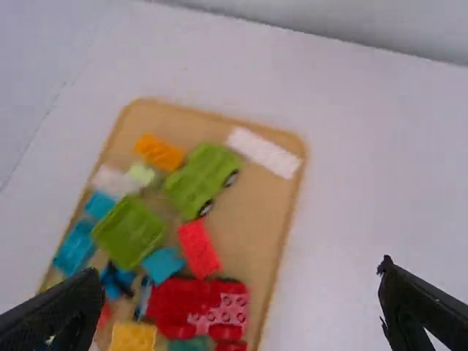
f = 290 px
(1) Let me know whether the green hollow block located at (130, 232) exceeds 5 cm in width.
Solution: yes
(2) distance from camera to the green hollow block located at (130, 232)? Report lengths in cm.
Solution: The camera is 32.7 cm from the green hollow block located at (130, 232).
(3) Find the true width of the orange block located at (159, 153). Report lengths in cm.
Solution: It's about 3.6 cm across.
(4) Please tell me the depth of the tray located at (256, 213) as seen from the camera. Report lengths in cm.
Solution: 35.3 cm from the camera.
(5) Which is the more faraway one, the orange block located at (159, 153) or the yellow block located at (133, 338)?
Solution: The orange block, I'd say.
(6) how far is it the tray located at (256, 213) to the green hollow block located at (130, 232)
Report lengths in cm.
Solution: I'd say 14.9 cm.
